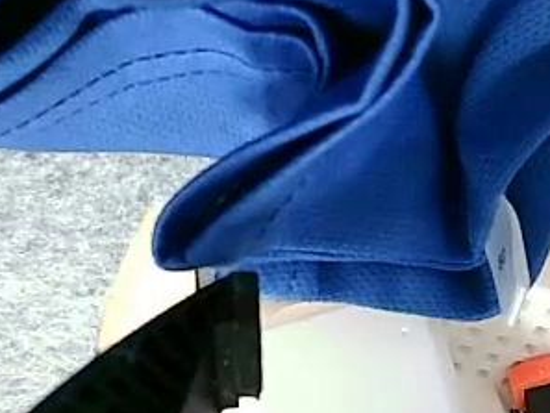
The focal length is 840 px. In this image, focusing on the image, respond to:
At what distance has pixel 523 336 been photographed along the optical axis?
215 mm

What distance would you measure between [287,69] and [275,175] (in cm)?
2.6

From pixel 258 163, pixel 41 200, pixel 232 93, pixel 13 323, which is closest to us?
pixel 258 163

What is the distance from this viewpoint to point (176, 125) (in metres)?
0.16

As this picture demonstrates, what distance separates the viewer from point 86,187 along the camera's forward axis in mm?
179

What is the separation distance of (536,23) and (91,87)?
8.0 cm

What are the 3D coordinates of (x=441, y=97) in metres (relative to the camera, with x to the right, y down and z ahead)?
(0.031, -0.021, 0.157)

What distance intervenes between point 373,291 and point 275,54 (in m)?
0.05

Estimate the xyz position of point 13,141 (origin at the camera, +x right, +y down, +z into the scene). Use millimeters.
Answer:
(-46, -11, 149)

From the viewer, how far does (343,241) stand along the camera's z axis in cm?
14.5

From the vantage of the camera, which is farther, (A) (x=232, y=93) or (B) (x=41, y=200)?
(B) (x=41, y=200)

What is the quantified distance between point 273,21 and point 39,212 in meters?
0.07

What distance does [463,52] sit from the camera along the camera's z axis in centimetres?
15.4

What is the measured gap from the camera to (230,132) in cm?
16.0

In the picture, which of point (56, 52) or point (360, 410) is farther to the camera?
point (360, 410)

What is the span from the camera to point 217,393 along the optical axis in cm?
12.4

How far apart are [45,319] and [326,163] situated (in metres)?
0.11

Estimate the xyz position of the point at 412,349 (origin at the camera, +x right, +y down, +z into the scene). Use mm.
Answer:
(27, 28, 168)

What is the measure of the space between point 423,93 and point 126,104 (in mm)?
54

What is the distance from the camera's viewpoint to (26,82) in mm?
139

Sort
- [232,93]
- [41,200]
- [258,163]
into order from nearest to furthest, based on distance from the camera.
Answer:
1. [258,163]
2. [232,93]
3. [41,200]

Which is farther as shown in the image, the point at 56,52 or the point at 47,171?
the point at 47,171

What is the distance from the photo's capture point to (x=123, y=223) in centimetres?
19.0
